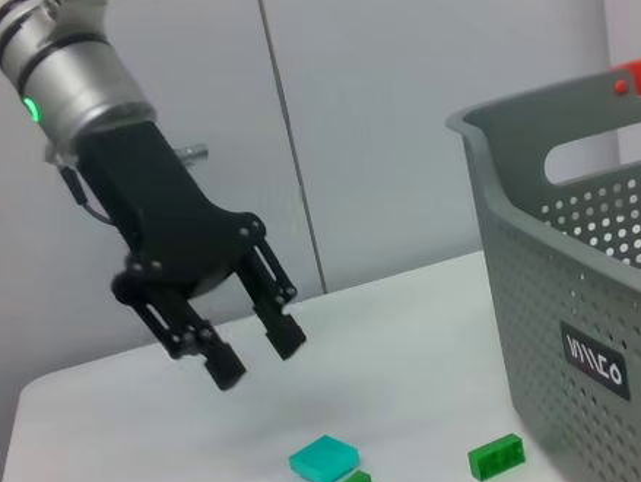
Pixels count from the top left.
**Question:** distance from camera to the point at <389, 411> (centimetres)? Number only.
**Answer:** 61.5

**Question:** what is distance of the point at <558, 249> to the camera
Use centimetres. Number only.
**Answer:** 39.2

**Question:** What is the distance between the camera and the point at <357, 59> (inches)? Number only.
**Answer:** 32.3

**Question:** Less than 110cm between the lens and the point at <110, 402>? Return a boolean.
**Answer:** true

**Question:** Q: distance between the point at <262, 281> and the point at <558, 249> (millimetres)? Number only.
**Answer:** 194

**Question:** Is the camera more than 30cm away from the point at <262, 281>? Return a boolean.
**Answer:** true

